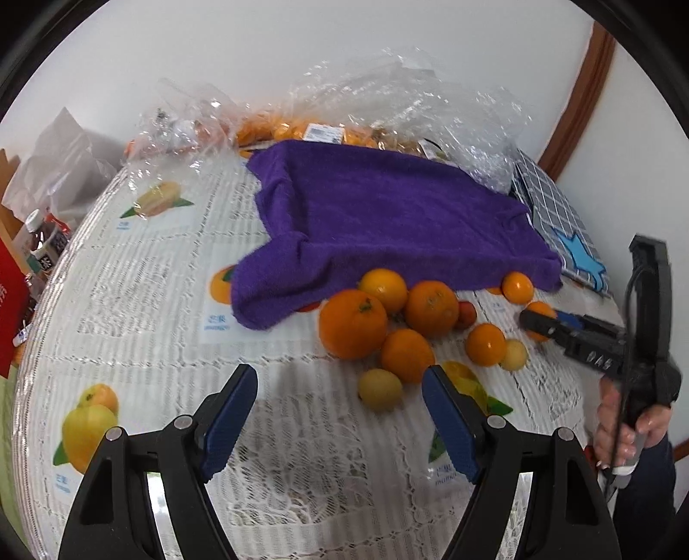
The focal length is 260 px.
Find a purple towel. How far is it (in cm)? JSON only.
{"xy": [340, 213], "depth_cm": 25.4}
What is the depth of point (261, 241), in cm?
21.4
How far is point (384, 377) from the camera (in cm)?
14.1
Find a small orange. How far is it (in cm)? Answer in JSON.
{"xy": [408, 356], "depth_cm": 14.7}
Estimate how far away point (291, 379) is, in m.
0.150
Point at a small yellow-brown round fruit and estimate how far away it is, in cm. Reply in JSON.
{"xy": [379, 386], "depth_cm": 13.9}
